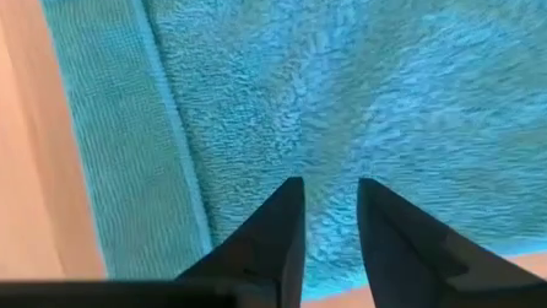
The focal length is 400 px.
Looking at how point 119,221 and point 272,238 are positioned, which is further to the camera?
point 119,221

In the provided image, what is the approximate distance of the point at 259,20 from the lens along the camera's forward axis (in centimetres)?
17.5

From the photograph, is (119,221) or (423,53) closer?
(423,53)

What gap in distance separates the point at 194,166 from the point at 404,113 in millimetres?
95

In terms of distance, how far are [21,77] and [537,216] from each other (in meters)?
0.24

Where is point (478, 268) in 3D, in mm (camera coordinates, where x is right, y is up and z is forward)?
(32, -18, 61)

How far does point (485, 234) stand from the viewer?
158mm

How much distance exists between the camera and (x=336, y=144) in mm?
169

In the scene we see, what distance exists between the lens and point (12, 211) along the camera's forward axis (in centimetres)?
20.5

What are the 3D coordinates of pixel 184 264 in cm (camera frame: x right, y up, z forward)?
(-4.0, -4.9, 18.5)

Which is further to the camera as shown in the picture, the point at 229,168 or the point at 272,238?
the point at 229,168

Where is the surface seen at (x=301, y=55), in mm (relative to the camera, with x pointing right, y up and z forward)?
(12, 43, 171)

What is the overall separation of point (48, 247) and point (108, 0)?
0.12 metres

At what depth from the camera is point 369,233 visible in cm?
9.4

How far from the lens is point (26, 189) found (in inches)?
8.01

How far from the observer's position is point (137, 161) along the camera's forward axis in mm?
188

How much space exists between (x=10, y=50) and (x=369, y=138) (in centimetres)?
18.2

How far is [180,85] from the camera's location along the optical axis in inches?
7.22

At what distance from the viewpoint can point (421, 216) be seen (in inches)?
3.17

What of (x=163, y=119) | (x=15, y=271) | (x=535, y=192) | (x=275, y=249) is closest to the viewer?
(x=275, y=249)

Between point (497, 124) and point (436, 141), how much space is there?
0.03 m

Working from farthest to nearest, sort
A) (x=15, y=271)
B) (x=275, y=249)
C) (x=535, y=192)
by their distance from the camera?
(x=15, y=271) > (x=535, y=192) > (x=275, y=249)

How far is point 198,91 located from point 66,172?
77mm
